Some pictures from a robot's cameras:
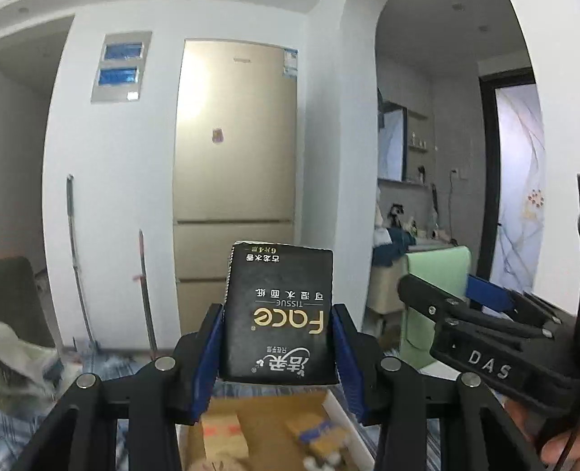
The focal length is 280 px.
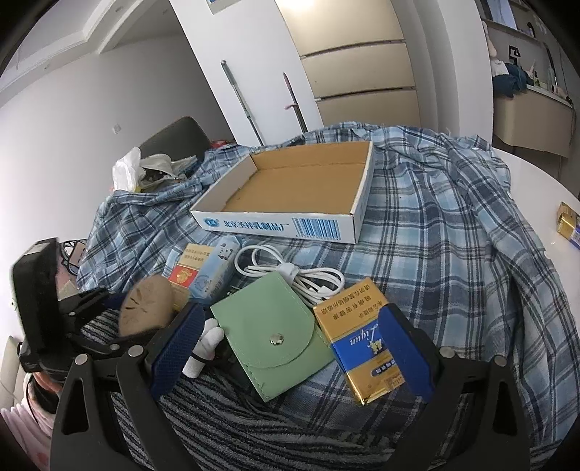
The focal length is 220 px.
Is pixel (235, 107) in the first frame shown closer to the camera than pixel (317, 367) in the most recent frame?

nope

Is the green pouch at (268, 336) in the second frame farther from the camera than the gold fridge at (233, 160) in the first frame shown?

nope

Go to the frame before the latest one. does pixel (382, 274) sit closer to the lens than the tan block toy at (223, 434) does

nope

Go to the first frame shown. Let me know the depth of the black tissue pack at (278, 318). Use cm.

10.5 centimetres

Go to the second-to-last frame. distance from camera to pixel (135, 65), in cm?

128.2 centimetres

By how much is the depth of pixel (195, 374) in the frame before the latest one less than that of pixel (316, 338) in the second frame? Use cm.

9.5 centimetres

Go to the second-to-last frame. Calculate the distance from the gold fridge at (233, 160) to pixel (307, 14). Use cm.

147.6 centimetres

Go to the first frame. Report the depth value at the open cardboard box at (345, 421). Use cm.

34.4 centimetres

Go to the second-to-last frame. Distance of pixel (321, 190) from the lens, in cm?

156.4 centimetres

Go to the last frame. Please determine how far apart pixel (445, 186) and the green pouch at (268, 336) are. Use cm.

26.7 centimetres

